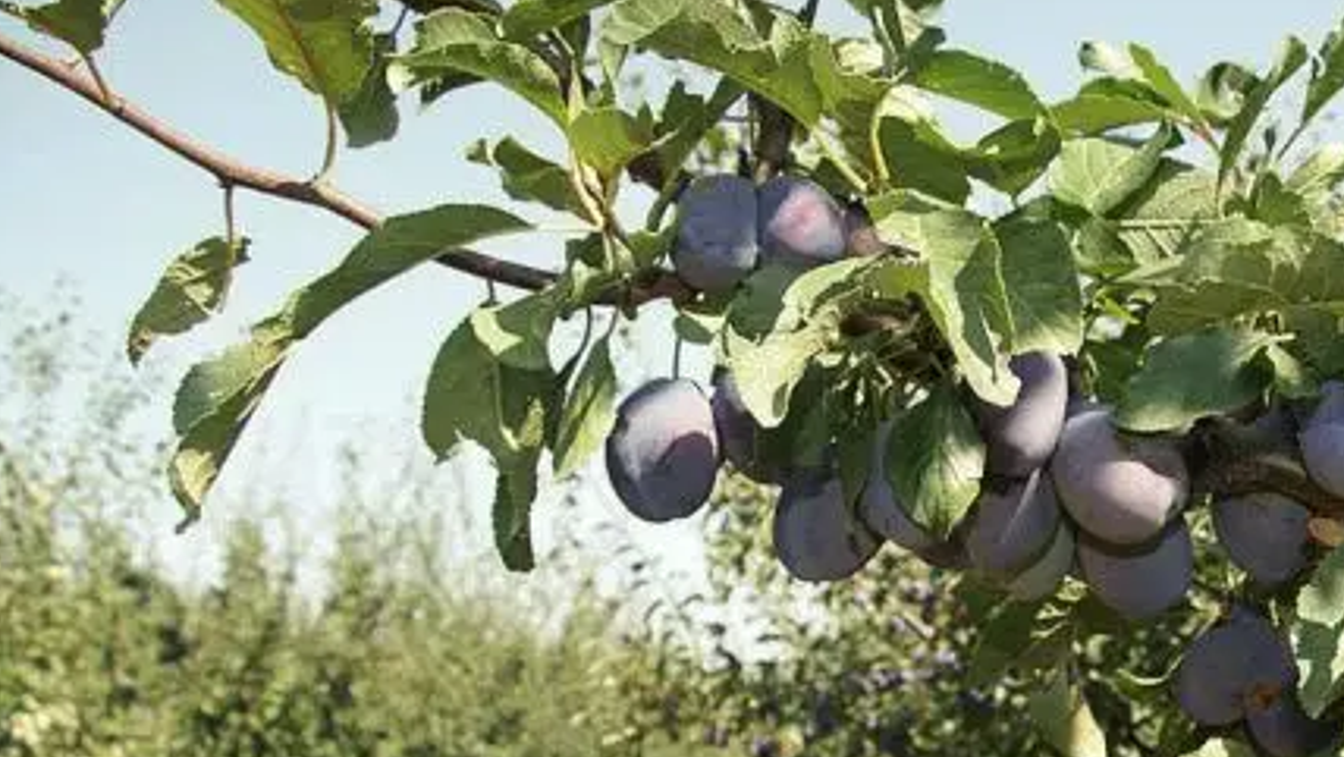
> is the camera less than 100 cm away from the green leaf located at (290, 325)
yep
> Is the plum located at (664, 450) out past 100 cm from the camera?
nope
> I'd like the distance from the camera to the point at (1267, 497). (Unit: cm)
~58 cm
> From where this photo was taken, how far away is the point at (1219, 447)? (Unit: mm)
~579 mm
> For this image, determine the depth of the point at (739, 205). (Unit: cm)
~54 cm
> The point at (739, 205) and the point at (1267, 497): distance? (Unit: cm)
~18 cm
